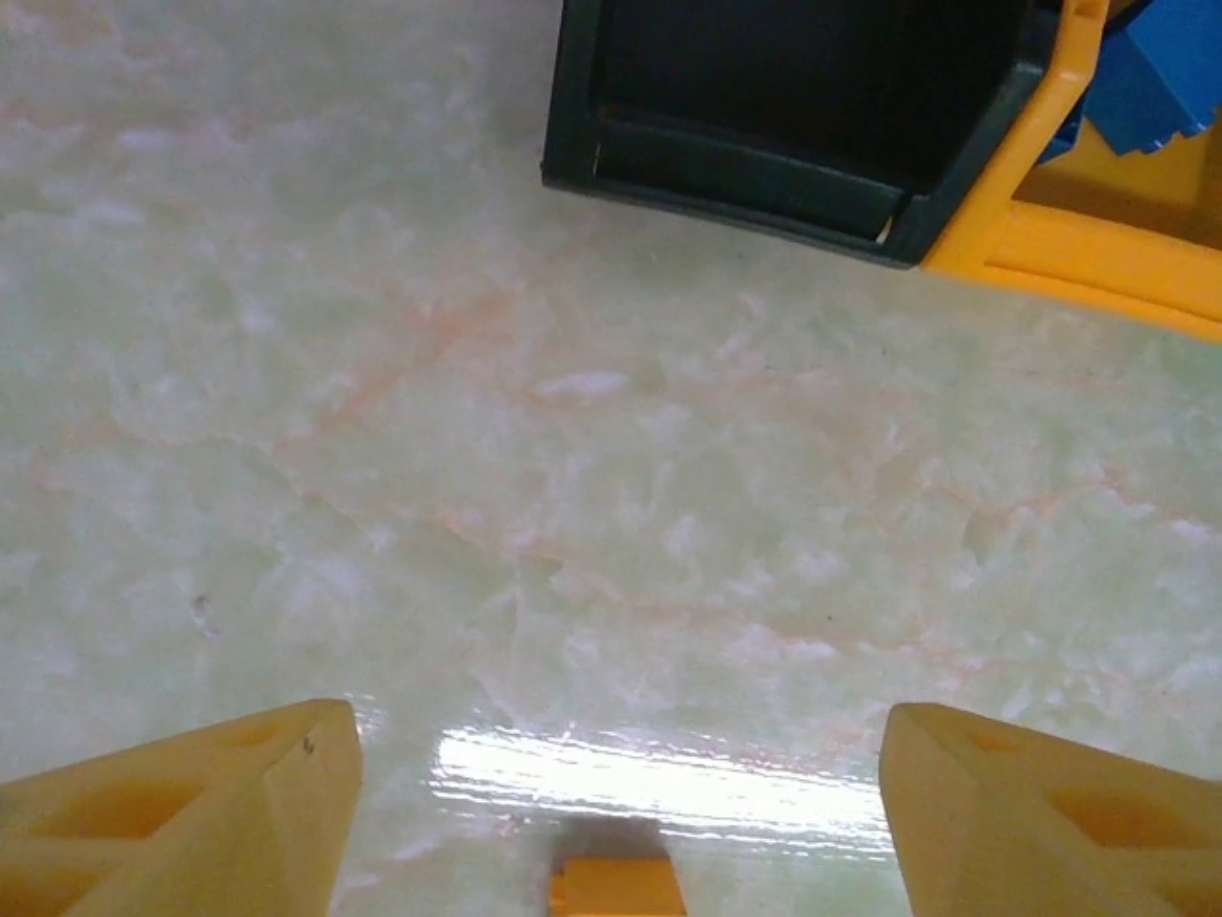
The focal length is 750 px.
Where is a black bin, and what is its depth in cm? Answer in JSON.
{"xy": [837, 125], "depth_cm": 25.5}
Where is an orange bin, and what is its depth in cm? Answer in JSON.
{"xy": [1096, 228], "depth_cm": 22.1}
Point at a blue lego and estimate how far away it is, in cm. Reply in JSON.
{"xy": [1156, 90], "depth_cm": 23.7}
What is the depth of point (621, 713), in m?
0.262
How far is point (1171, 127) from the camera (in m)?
0.242
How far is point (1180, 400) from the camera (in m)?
0.277
